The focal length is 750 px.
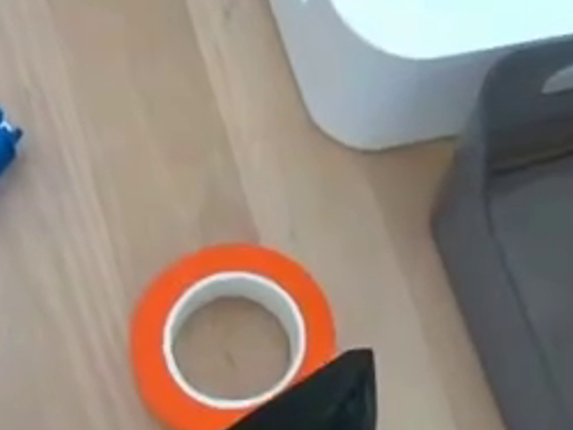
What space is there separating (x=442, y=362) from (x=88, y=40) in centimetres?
17.4

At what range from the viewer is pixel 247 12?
0.31m

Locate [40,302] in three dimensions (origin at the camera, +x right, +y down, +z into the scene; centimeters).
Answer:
(-7.6, 2.8, 25.9)

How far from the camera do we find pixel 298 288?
0.804 feet

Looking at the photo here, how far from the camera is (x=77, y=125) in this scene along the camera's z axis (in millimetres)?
282

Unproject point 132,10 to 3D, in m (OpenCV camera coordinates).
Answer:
(-0.055, -0.076, 0.301)

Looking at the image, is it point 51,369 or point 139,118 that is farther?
point 139,118

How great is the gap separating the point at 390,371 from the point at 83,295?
10.5 centimetres

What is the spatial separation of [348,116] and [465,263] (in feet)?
0.22

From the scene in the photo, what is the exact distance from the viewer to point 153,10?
30.2cm

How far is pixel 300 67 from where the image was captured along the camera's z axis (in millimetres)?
284

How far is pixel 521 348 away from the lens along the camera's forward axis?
228 millimetres

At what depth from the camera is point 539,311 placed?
278mm

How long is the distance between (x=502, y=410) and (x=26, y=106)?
0.649ft

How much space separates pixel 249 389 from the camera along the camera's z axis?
25.6 centimetres

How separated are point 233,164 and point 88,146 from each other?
4.9 cm

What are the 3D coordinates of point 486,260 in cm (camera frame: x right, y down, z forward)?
(6.6, 1.5, 23.7)

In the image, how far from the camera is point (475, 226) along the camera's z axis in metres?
0.24
